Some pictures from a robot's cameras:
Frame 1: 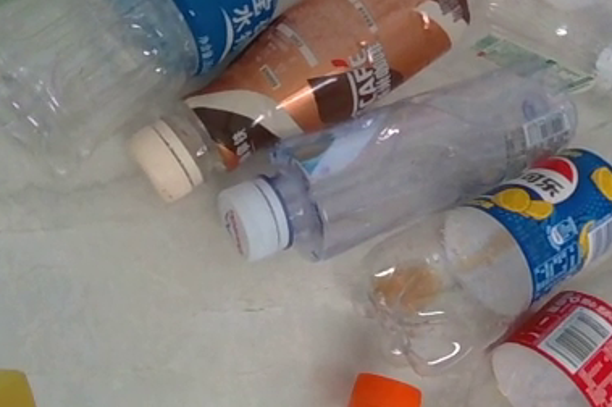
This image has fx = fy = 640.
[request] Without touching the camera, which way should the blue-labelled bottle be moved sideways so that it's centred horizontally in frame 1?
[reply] Left
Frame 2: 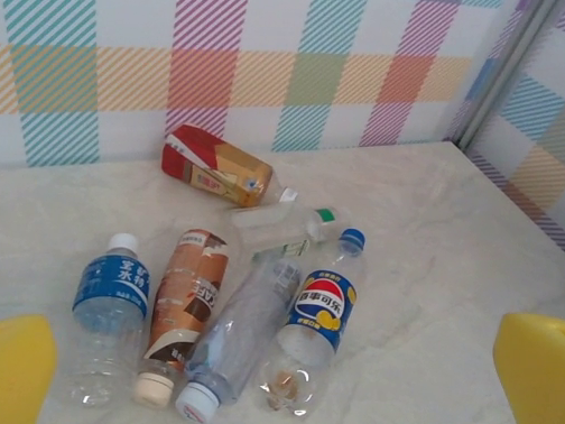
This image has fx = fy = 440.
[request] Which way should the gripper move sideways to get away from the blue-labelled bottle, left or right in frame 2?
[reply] Right
